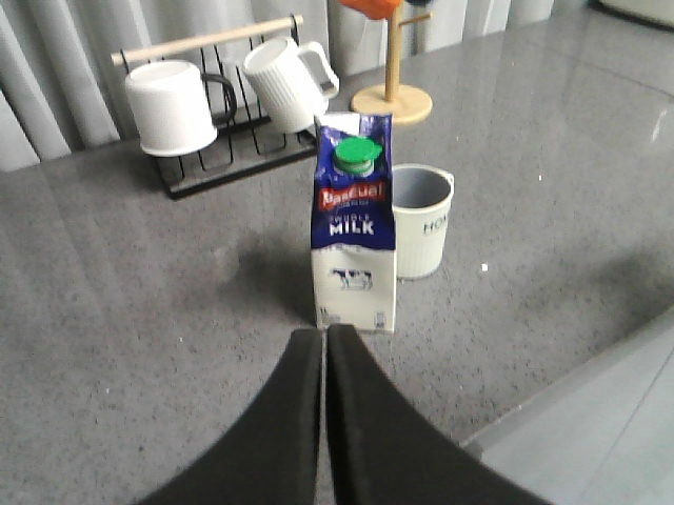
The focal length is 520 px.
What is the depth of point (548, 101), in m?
0.804
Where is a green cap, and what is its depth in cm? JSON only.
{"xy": [356, 153], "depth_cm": 38.3}
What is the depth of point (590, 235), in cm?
56.5
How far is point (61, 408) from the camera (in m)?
0.448
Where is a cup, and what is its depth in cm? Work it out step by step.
Position in the image: (422, 186)
Endpoints: (423, 164), (423, 276)
Span in pixels = 276 - 164 = 112 px
True span ≈ 11.7 cm
Distance = focal length × true span / span in pixels = 520 × 11.7 / 112 = 54.3 cm
